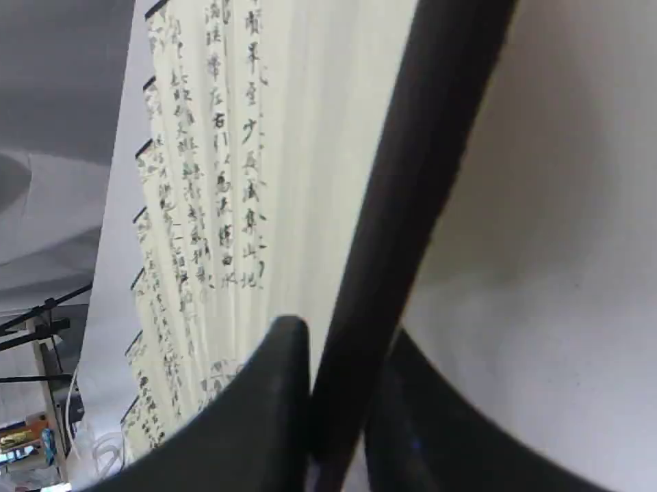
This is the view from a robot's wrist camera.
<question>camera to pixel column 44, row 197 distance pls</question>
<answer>About 208.8 cm.</answer>
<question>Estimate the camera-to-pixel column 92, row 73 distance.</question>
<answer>Roughly 165.4 cm.</answer>
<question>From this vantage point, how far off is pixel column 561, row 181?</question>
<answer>Maybe 12.6 cm.</answer>
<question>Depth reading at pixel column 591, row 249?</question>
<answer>Around 12.3 cm.</answer>
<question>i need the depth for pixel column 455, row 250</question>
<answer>15.9 cm.</answer>
